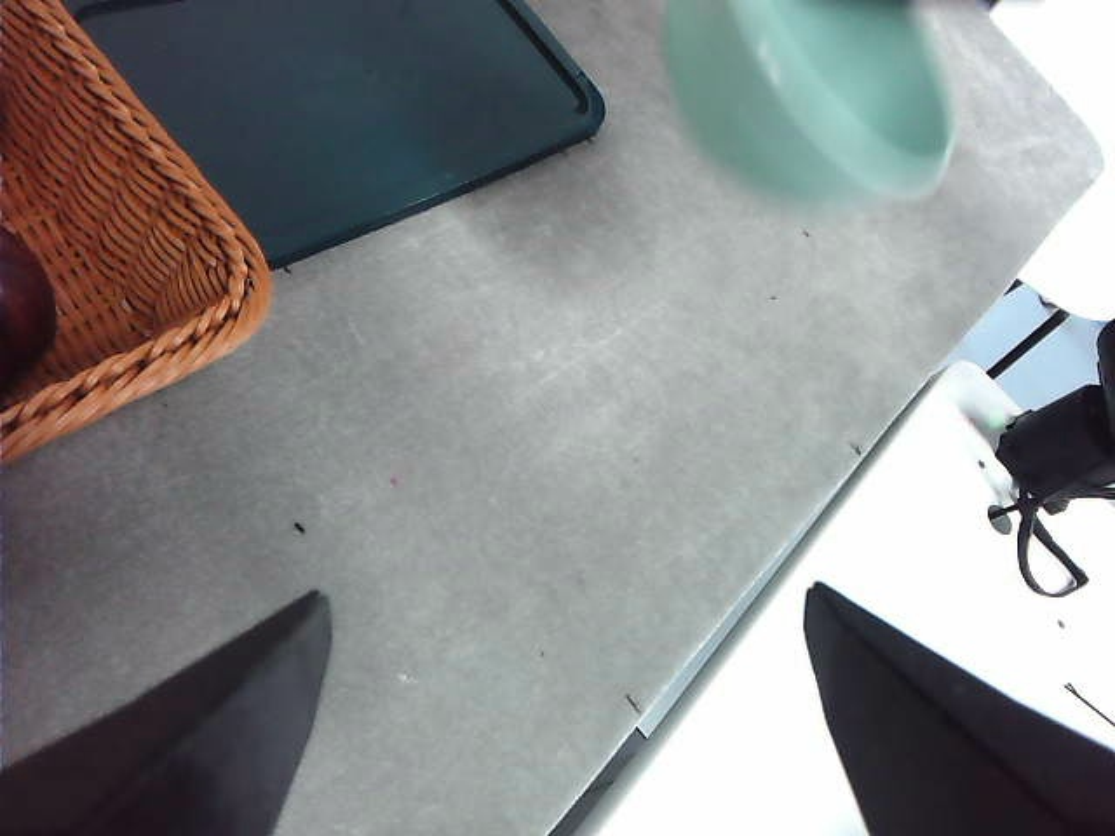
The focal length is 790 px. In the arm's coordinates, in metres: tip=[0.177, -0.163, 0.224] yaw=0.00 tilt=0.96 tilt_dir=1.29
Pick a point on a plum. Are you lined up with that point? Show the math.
Plum: pixel (20, 305)
Spot straight below the gripper: (365, 780)
Offset right in the image ≈ -0.135 m
Offset up in the image ≈ 0.122 m
Image right, in the arm's axes = (cos(yaw), sin(yaw)) = (cos(0.00), sin(0.00)) = (1.000, 0.000)
Image up, in the arm's axes = (-sin(yaw), cos(yaw)) = (0.000, 1.000)
Move = offset right × image right + offset up × image up = -0.135 × (1.000, 0.000) + 0.122 × (0.000, 1.000) = (-0.135, 0.122) m
New position = tip + move = (0.177, -0.163) + (-0.135, 0.122) = (0.042, -0.041) m
Length of the move = √((-0.135)² + 0.122²) = 0.182 m
Lined up (within 0.02 m)? 0.182 ≥ 0.02, so no
